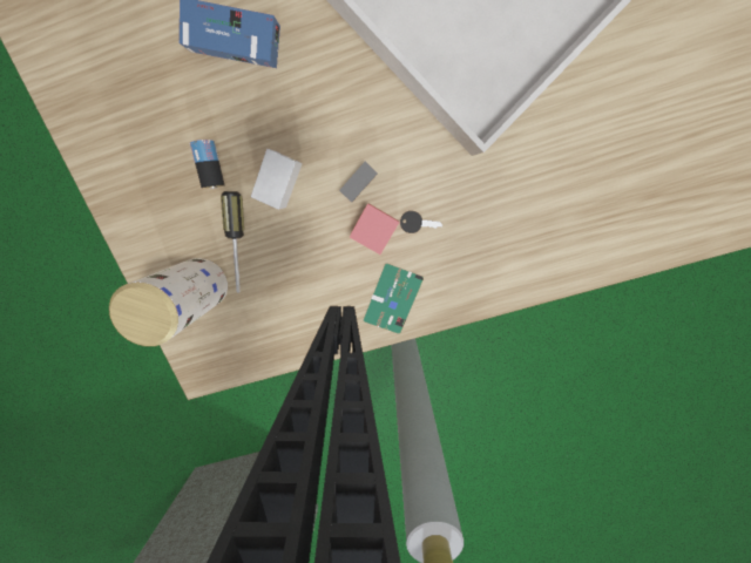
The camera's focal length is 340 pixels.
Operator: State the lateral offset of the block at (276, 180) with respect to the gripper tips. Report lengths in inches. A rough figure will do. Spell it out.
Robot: Four inches left
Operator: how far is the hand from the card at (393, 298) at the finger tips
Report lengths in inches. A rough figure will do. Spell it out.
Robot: Twelve inches
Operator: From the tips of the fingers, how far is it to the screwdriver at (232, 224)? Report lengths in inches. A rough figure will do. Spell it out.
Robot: Twelve inches
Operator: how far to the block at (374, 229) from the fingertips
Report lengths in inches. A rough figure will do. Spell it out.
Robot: Ten inches
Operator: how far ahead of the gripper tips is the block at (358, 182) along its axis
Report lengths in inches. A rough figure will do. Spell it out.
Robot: Eleven inches
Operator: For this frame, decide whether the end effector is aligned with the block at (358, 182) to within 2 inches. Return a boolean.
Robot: True
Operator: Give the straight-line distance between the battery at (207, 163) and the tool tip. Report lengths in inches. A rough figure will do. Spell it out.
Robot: Thirteen inches
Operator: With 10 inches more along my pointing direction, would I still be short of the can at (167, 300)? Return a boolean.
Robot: False
